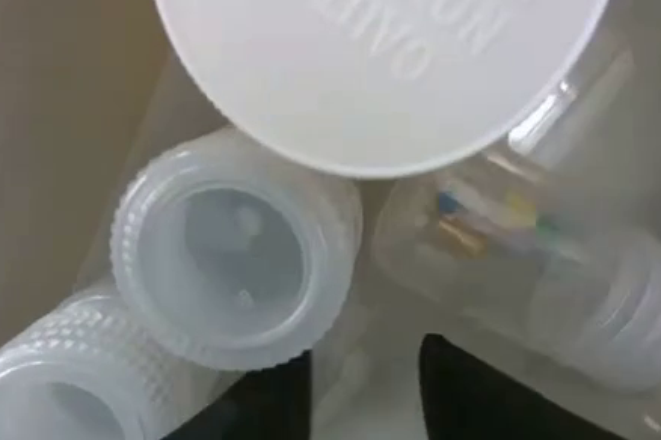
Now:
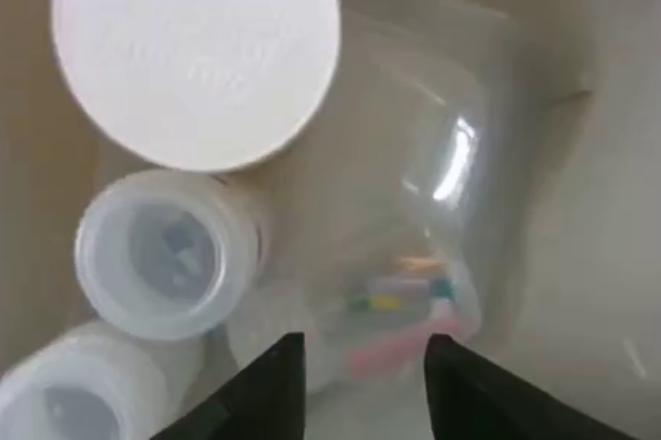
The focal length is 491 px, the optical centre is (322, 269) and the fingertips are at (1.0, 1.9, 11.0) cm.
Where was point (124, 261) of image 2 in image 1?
[173, 255]
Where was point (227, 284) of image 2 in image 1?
[317, 306]
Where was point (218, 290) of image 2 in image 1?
[304, 310]
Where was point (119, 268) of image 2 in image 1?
[166, 263]
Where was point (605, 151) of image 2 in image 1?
out of view
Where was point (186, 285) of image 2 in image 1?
[249, 298]
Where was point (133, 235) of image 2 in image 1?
[195, 220]
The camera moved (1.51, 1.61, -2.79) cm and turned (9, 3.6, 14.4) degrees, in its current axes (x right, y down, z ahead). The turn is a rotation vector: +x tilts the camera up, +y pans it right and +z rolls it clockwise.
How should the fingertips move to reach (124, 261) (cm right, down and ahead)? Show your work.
Same point in image 1: (173, 255)
Lens distortion: small
Corrected for the turn = (173, 255) rotated by (-9, -3.6, -14.4) degrees = (148, 375)
Parallax in y = 375 - 261 = 114 px
Pixels from centre = 375 - 269 = 106 px
Depth = (focal length * move down - pixels from centre * move ahead) / parallax = (491 * 1.61 - 106 * (-2.79)) / 114 = (790.51 - (-295.74)) / 114 = 1086.25 / 114 = 9.5 cm
Right of the camera = (x - centre x) * depth / focal length = (124 - 322) * 9.5 / 491 = -3.8 cm
Down from the camera = (y - centre y) * depth / focal length = (261 - 269) * 9.5 / 491 = -0.2 cm
Offset = (right, down, depth) - fingertips = (-3.8, -0.2, 9.5) - (1.0, 1.9, 11.0) = (-4.8, -2.1, -1.5) cm
Between the fingers? no
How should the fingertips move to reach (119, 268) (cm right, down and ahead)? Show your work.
Same point in image 1: (166, 263)
Lens distortion: small
Corrected for the turn = (166, 263) rotated by (-9, -3.6, -14.4) degrees = (142, 385)
Parallax in y = 385 - 268 = 117 px
Pixels from centre = 385 - 269 = 116 px
Depth = (focal length * move down - pixels from centre * move ahead) / parallax = (491 * 1.61 - 116 * (-2.79)) / 117 = (790.51 - (-323.64)) / 117 = 1114.15 / 117 = 9.5 cm
Right of the camera = (x - centre x) * depth / focal length = (119 - 322) * 9.5 / 491 = -3.9 cm
Down from the camera = (y - centre y) * depth / focal length = (268 - 269) * 9.5 / 491 = 0.0 cm
Offset = (right, down, depth) - fingertips = (-3.9, 0.0, 9.5) - (1.0, 1.9, 11.0) = (-4.9, -1.9, -1.5) cm
Between the fingers? no
